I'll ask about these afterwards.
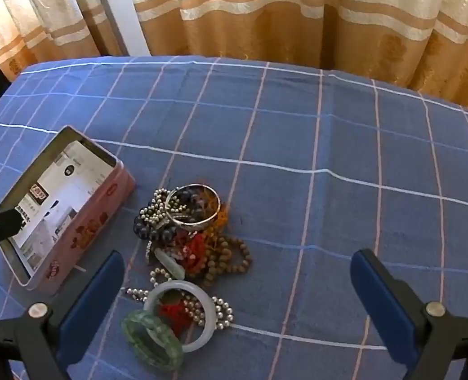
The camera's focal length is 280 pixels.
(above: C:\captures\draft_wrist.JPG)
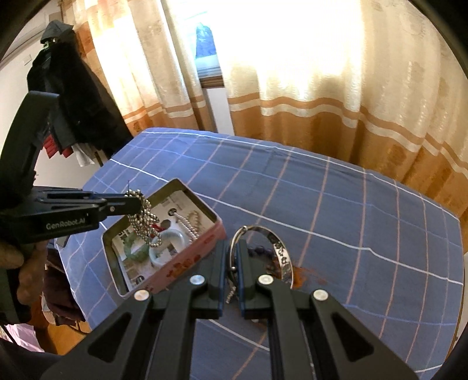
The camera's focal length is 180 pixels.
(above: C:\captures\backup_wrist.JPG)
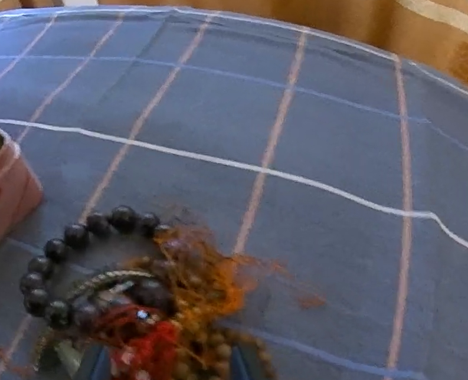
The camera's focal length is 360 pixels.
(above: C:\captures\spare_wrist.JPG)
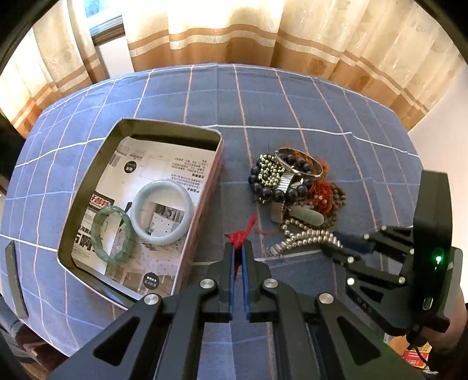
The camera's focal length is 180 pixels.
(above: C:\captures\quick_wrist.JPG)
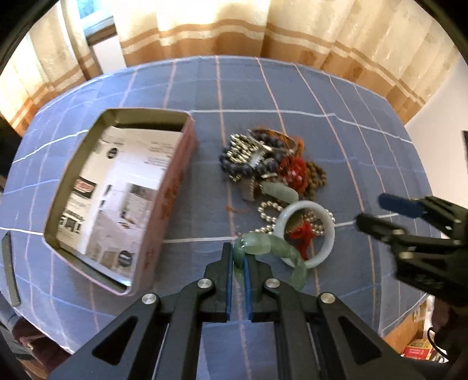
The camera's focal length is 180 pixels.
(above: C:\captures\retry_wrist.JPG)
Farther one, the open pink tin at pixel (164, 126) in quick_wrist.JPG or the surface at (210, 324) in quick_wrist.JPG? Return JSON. {"answer": "open pink tin at pixel (164, 126) in quick_wrist.JPG"}
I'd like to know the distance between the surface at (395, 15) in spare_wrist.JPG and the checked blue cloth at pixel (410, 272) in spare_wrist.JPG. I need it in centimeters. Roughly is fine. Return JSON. {"answer_cm": 57}
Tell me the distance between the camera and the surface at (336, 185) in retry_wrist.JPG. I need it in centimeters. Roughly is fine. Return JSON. {"answer_cm": 22}
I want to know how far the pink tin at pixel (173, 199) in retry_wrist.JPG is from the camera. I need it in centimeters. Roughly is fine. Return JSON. {"answer_cm": 18}
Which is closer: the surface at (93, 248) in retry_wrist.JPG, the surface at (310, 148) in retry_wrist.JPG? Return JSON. {"answer": "surface at (93, 248) in retry_wrist.JPG"}
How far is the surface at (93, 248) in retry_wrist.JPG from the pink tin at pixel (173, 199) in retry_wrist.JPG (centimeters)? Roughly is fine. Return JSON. {"answer_cm": 12}
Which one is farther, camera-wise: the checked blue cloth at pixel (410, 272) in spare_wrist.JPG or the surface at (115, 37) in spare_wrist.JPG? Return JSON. {"answer": "surface at (115, 37) in spare_wrist.JPG"}
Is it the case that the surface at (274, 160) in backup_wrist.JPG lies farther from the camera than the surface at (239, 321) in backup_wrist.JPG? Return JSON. {"answer": true}
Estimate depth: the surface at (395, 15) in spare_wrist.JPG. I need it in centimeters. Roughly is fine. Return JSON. {"answer_cm": 56}
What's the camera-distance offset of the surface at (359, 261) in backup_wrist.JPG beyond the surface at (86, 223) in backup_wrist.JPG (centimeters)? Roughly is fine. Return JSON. {"answer_cm": 11}
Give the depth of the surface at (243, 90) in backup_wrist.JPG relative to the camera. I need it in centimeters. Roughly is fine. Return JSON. {"answer_cm": 66}
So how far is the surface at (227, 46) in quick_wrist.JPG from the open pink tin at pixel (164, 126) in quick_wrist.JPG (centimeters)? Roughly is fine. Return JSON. {"answer_cm": 57}
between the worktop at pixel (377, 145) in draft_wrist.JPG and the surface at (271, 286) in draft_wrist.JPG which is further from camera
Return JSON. {"answer": "worktop at pixel (377, 145) in draft_wrist.JPG"}
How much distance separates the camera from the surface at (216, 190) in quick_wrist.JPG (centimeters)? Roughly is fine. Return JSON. {"answer_cm": 21}
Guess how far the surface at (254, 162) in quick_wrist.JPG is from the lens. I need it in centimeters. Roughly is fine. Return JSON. {"answer_cm": 23}
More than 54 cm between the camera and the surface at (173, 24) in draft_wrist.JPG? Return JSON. {"answer": true}
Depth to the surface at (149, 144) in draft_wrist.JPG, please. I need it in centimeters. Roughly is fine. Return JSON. {"answer_cm": 37}
